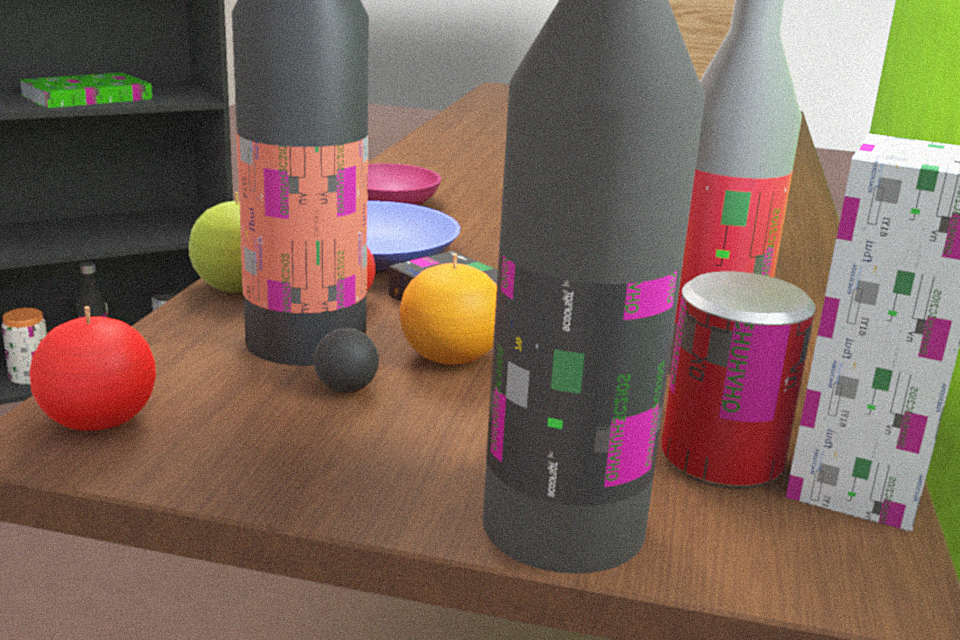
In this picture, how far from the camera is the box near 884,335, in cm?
about 52.9 centimeters
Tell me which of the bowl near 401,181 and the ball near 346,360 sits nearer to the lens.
the ball
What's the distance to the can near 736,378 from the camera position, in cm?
about 56.0 centimeters
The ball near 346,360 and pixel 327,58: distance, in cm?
about 19.0 centimeters
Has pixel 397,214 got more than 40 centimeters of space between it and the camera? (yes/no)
yes
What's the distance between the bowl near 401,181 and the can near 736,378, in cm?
about 63.1 centimeters
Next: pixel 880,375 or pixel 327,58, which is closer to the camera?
pixel 880,375
